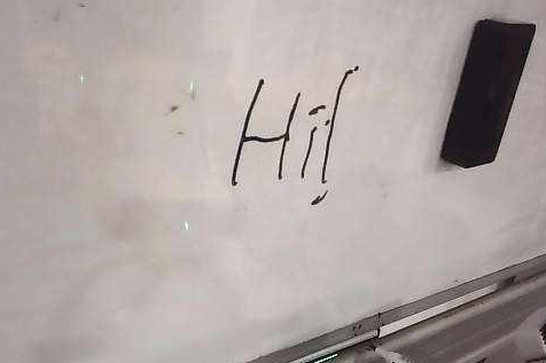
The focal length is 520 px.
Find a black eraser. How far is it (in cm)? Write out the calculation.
Position in the image: (499, 46)
Opposite edges: (463, 167), (506, 23)
Size in pixels = √((506 − 463)² + (167 − 23)²) = 150 px
Actual size ≈ 12.6 cm
Distance = focal length × actual size ÷ size in pixels = 520 × 12.6 ÷ 150 = 43.7 cm
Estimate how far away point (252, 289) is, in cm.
42.1
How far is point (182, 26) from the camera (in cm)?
28.9
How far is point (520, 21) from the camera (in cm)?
47.4
